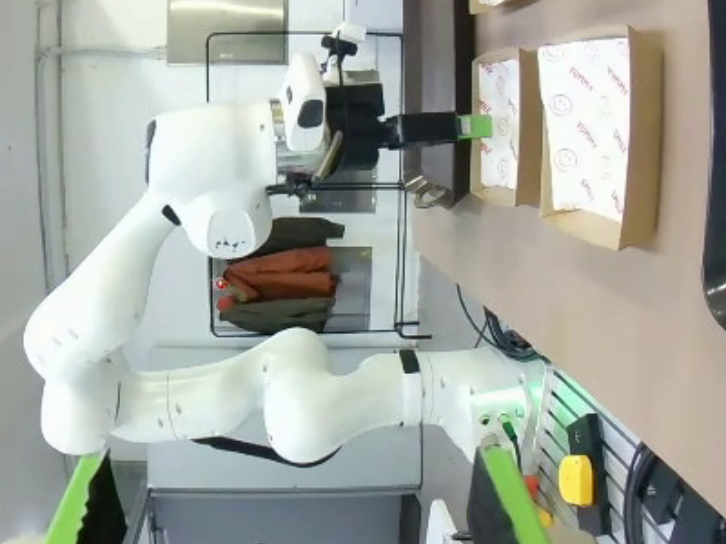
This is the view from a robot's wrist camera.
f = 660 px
Input: closer to camera: point column 421, row 457 or point column 538, row 138?
Output: point column 538, row 138
Input: Distance from camera to point column 113, row 144 minus distance to point column 603, row 129: what is it? Use centimetres.
Output: 383
Input: What distance separates point column 49, row 481 from the camera? Use centimetres.
Output: 394
